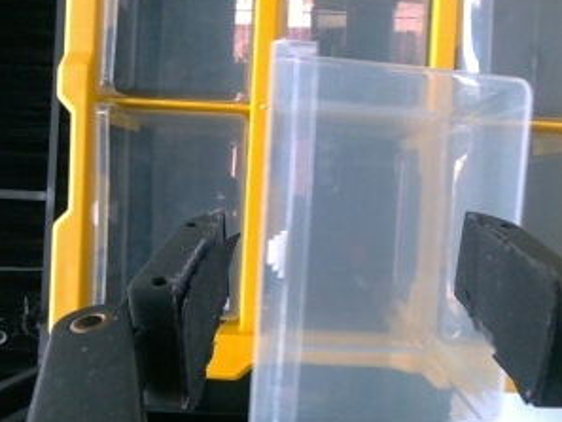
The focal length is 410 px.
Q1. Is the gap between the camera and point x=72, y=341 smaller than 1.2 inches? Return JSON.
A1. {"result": false}

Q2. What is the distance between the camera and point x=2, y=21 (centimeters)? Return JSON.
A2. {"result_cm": 184.1}

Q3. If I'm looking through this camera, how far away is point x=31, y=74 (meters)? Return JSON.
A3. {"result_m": 1.850}

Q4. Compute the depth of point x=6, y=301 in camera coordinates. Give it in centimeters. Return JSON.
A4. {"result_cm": 191.6}

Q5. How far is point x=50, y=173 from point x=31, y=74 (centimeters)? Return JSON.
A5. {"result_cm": 43.0}

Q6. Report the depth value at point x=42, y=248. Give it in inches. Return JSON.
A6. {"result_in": 74.7}

